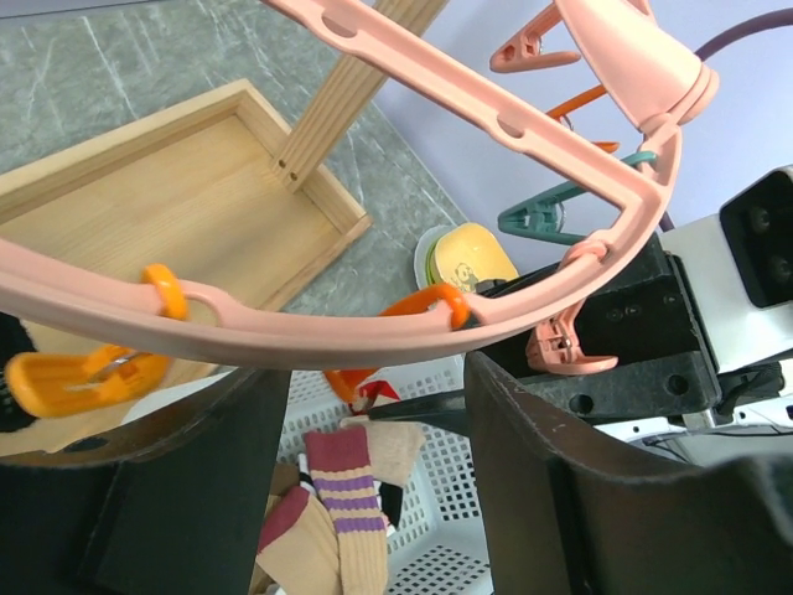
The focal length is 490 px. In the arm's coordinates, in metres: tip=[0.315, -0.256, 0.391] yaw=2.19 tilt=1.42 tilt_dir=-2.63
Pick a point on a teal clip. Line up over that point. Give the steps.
Teal clip: at (538, 217)
Going straight down, the gripper lands at: (375, 358)
Offset right in the picture ~ 0.059 m
Offset up in the picture ~ 0.066 m
Picture right, in the arm's axes = (cos(yaw), sin(yaw)) = (cos(2.19), sin(2.19)) = (-0.580, 0.814)
Picture up, in the arm's axes = (-sin(yaw), cos(yaw)) = (-0.814, -0.580)
Move = offset right * picture right + offset up * picture up = 0.059 * (-0.580, 0.814) + 0.066 * (-0.814, -0.580) = (-0.088, 0.010) m
Goal = tip + move = (0.315, -0.256) + (-0.088, 0.010) = (0.227, -0.246) m
Length of the move = sqrt((-0.088)**2 + 0.010**2) = 0.089 m
Lined up to begin with (within 0.02 m)? 0.089 >= 0.02, so no
